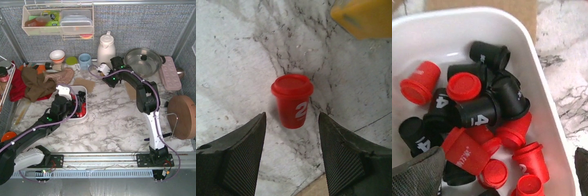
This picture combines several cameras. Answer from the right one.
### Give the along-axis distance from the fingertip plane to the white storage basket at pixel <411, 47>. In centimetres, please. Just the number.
14.8

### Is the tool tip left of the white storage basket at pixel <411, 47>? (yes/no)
No

